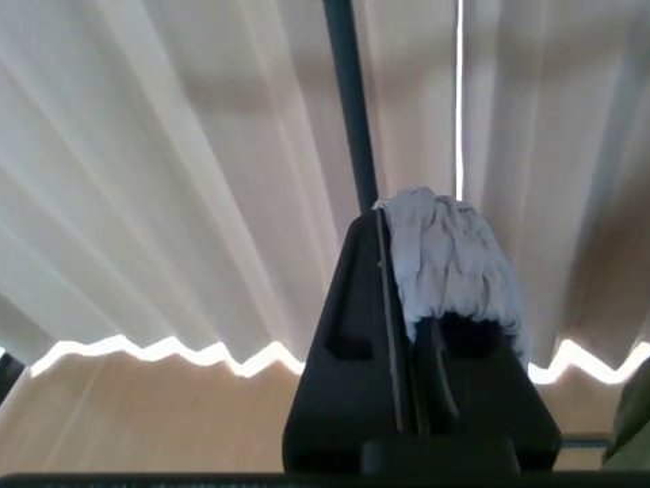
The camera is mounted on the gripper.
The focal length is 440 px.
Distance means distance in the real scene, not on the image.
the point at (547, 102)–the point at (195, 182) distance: 533mm.
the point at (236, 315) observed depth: 1081mm.
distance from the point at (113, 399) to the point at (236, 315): 567mm.
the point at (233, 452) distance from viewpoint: 1163mm.
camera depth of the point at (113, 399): 1347mm.
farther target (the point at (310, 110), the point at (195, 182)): The point at (195, 182).
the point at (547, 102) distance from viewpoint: 516mm.
